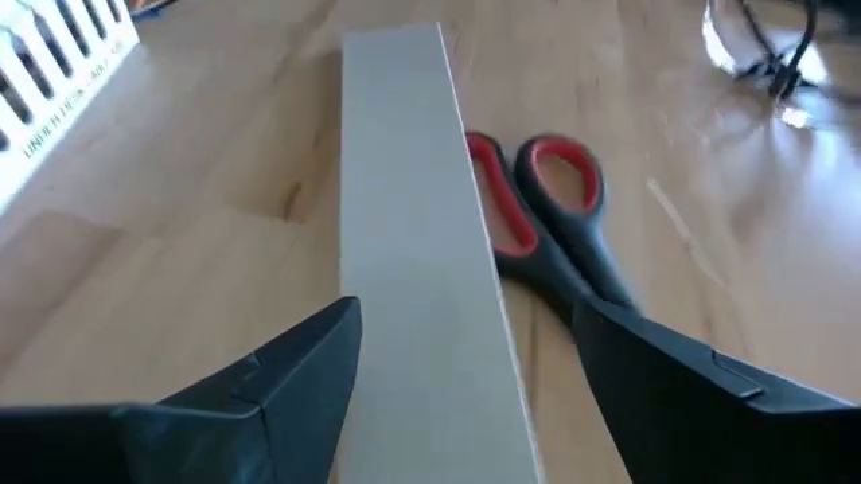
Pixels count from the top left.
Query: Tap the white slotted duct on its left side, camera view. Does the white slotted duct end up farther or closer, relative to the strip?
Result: closer
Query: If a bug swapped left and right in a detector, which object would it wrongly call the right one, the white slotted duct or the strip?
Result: the white slotted duct
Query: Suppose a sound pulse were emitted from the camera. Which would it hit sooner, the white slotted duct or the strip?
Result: the strip
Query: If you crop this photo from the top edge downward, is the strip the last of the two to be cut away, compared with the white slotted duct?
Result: yes
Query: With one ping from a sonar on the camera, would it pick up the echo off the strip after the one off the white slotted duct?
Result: no
